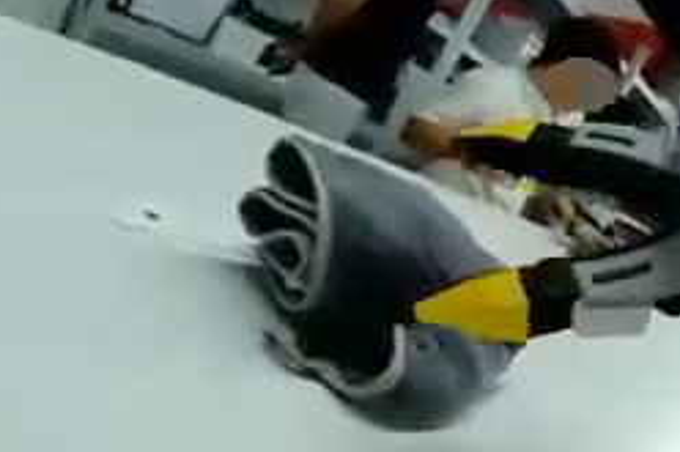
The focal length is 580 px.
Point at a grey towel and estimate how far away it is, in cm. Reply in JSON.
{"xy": [352, 242], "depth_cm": 27.9}
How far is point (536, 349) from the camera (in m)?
0.521
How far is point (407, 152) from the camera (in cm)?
173.2
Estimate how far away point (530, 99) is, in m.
1.637
